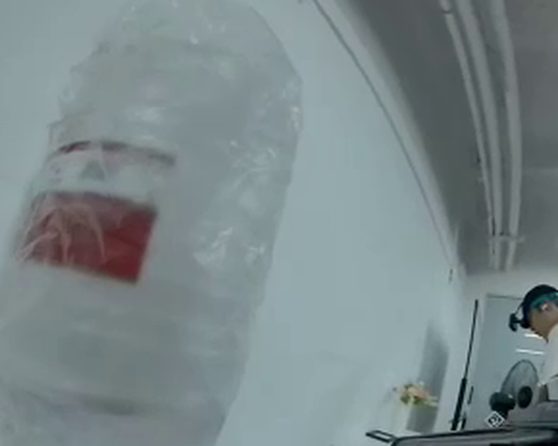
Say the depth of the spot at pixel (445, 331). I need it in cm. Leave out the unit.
242.5
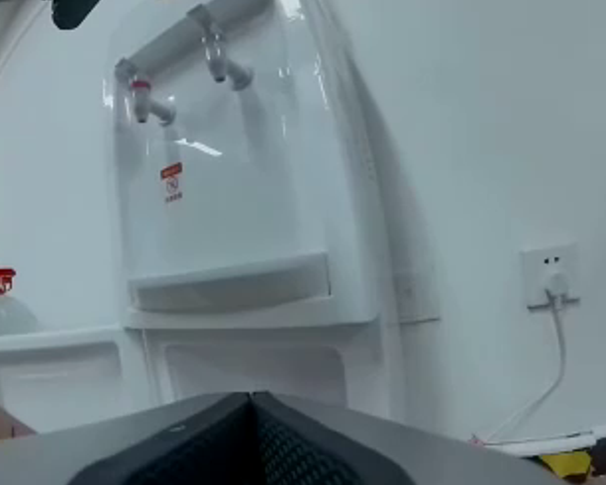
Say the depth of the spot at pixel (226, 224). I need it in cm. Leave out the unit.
29.6
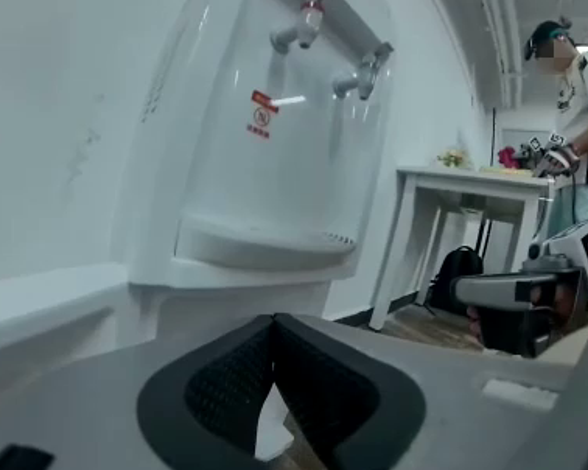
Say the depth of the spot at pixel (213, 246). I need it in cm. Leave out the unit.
17.7
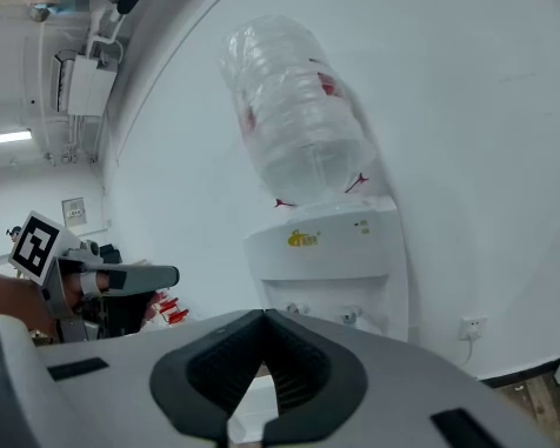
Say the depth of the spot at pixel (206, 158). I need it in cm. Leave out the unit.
81.7
